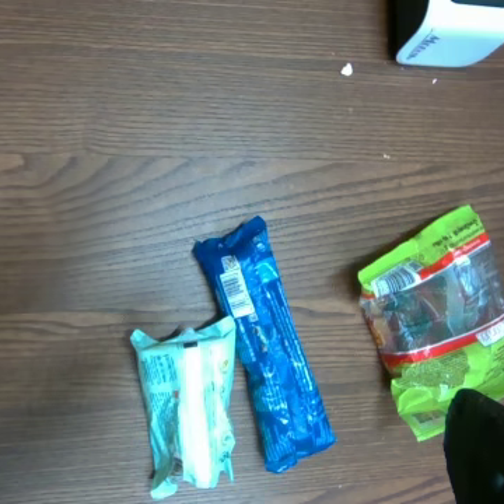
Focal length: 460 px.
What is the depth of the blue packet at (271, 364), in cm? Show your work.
Real span: about 18.7 cm
Edge pixels: (228, 235), (303, 457)
Span in the image = sqrt((303 - 228)^2 + (457 - 235)^2) = 234 px
Distance from the camera = focal length * real span / span in the image = 460 * 18.7 / 234 = 36.8 cm
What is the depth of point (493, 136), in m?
0.433
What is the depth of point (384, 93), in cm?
41.3
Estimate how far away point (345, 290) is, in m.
0.397
